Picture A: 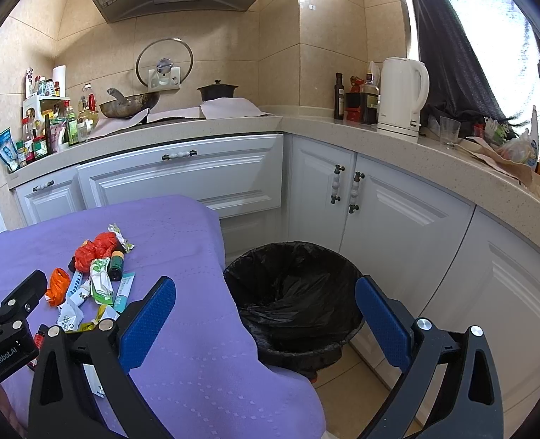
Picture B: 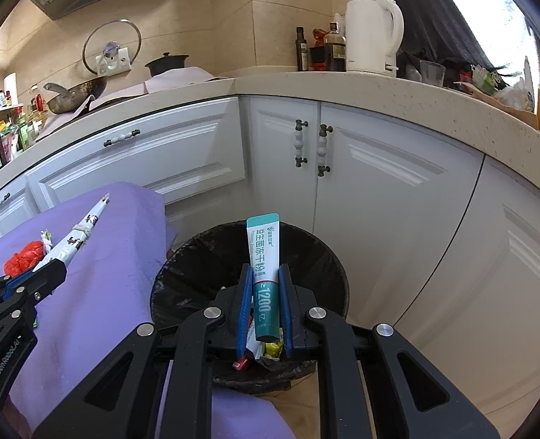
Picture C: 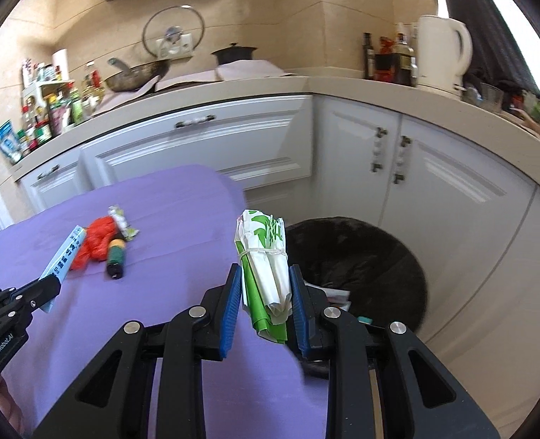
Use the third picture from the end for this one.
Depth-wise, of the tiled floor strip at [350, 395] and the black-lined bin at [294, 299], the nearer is the black-lined bin.
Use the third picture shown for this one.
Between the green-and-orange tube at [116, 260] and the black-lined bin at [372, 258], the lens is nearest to the green-and-orange tube.
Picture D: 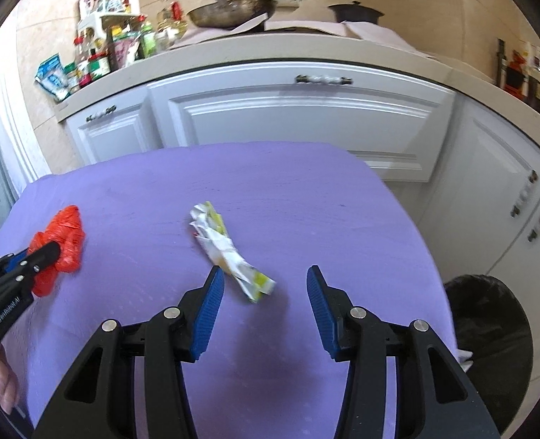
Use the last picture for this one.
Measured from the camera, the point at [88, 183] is 26cm away.
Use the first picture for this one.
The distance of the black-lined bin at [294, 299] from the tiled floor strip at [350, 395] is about 53cm.
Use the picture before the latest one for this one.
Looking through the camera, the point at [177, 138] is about 58cm away.
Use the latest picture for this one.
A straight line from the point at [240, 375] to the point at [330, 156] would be 26cm long.
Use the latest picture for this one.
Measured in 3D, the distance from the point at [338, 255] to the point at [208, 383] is 13cm.
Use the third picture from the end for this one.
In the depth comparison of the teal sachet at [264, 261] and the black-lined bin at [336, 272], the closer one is the teal sachet.
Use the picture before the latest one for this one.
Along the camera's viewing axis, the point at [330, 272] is 41cm out.
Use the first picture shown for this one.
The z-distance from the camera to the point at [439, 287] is 35cm.
